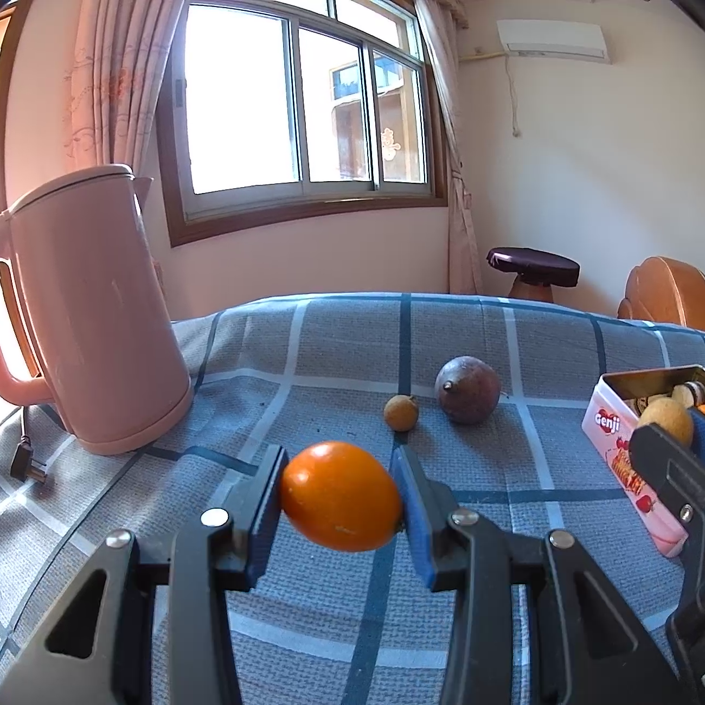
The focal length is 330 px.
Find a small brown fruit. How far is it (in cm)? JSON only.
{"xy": [402, 410], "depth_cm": 23.8}
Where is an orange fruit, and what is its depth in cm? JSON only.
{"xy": [338, 495], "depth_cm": 9.0}
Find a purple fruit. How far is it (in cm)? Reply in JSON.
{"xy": [468, 385], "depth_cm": 22.4}
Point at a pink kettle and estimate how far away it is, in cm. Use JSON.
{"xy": [94, 314], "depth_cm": 19.6}
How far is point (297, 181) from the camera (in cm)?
120.3
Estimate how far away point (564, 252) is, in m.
1.850
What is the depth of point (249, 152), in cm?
103.5
